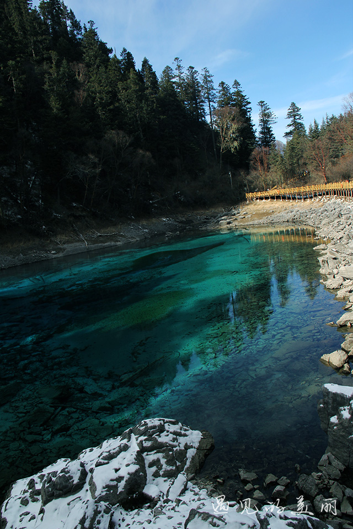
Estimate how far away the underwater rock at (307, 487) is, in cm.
367.4
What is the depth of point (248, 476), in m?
4.01
